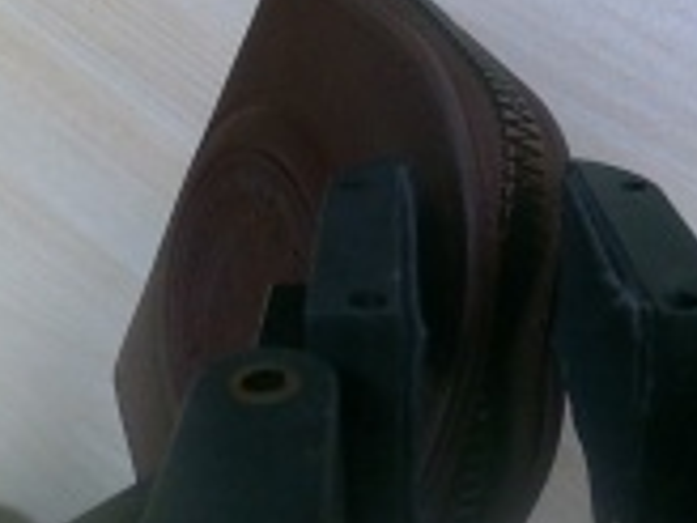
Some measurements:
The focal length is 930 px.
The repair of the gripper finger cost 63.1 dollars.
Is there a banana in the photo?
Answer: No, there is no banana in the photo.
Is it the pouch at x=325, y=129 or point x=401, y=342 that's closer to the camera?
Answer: Point x=401, y=342.
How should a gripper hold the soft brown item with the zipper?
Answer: Grip it gently but firmly so that it doesn't slip or get crushed.
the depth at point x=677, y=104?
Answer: 19.4 cm.
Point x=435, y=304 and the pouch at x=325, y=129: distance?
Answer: 2.6 cm.
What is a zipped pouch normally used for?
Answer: Holding small personal items
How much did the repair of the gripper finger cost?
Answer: The repair cost 63.1 dollars.
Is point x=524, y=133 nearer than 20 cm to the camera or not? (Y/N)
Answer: Y.
